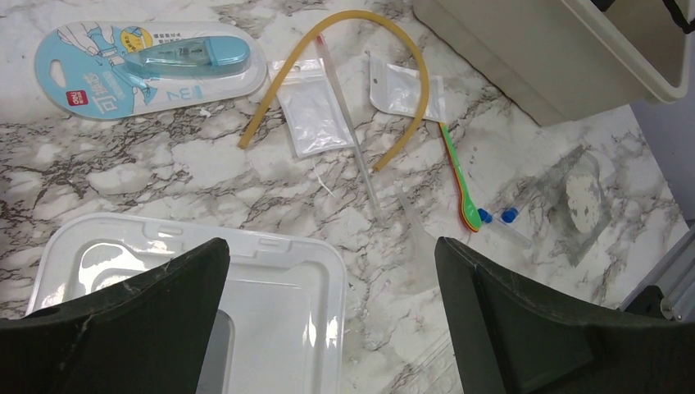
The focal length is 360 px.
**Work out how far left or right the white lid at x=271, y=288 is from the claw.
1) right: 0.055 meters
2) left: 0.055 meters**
2) left: 0.055 meters

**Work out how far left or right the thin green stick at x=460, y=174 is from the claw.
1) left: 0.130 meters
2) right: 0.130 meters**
2) right: 0.130 meters

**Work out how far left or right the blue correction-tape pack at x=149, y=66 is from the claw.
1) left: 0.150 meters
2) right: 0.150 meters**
1) left: 0.150 meters

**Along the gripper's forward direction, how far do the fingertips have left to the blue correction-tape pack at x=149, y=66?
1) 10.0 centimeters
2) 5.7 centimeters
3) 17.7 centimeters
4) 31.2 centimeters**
3) 17.7 centimeters

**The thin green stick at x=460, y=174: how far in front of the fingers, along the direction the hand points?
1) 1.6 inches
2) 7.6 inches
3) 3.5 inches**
2) 7.6 inches

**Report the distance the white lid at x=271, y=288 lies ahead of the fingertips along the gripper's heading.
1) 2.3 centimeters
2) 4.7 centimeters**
2) 4.7 centimeters

